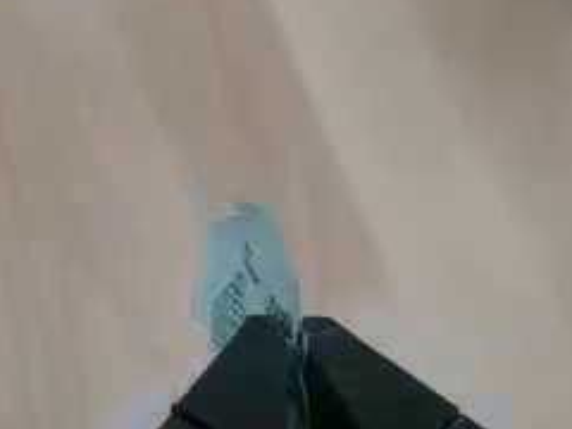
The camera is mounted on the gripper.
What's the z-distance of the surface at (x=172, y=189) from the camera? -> 21.9 centimetres
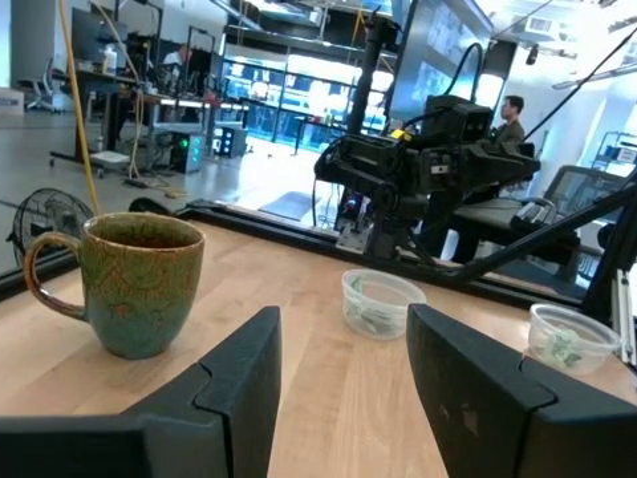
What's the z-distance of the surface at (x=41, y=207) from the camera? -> 172.3 centimetres
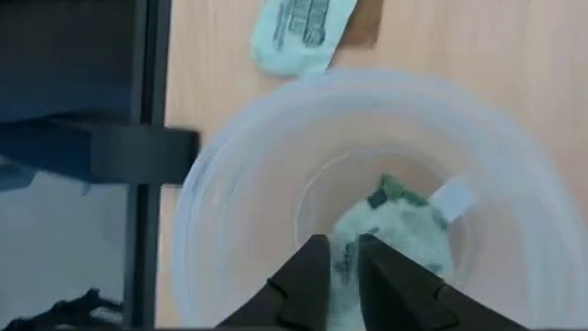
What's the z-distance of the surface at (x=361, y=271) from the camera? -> 9.8 centimetres
